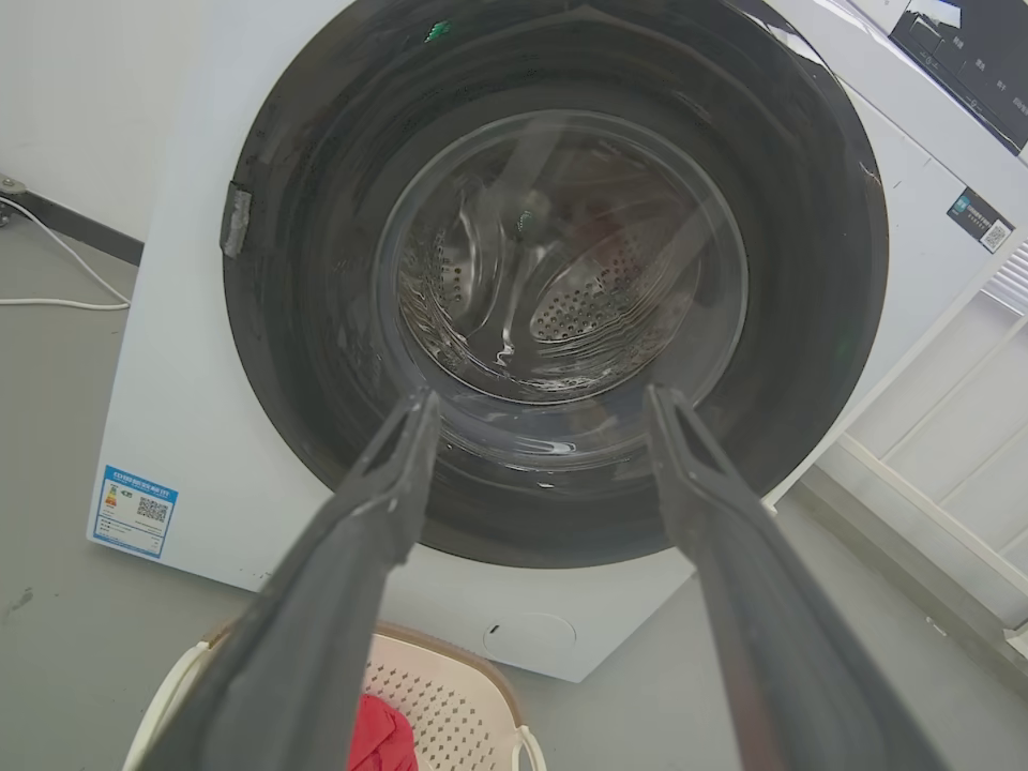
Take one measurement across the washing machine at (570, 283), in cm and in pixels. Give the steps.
Real span ≈ 63.0 cm
Opposite edges: (163, 185), (900, 364)
Span in pixels = √((900 − 163)² + (364 − 185)²) = 758 px
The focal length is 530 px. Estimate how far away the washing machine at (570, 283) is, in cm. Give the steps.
Distance from the camera = focal length × real span ÷ span in pixels = 530 × 63.0 ÷ 758 = 44.1 cm
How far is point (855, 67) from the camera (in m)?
0.368
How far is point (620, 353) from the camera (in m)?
0.528
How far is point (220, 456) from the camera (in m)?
0.493
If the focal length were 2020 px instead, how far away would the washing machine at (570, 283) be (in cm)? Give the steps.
Distance from the camera = focal length × real span ÷ span in pixels = 2020 × 63.0 ÷ 758 = 167.9 cm
